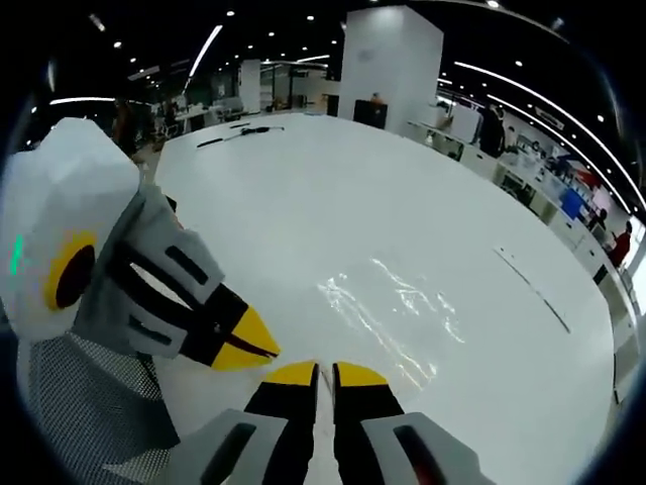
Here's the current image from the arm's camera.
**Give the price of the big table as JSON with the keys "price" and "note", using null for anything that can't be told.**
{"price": null, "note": "The table's price can't be told from the photo."}

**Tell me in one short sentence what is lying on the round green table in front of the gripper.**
The table is white, not green, and a clear plastic bag or sheet is lying on it in front of the gripper.

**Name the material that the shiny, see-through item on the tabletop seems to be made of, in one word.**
Plastic

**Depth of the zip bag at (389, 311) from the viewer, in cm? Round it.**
24 centimeters

